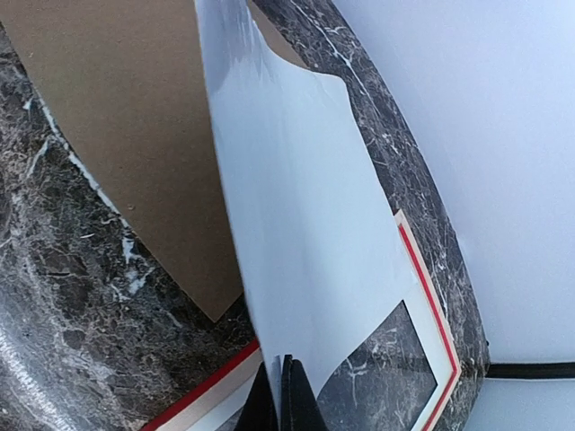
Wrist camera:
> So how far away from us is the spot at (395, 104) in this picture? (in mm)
approx. 508 mm
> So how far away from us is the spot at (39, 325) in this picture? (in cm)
approx. 16.6 cm
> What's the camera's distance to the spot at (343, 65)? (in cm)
approx. 44.2 cm
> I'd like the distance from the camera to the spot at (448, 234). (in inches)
approx. 20.6 in
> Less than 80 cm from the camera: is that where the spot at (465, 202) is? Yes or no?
yes
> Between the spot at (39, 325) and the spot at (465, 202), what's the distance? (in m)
approx. 0.657 m
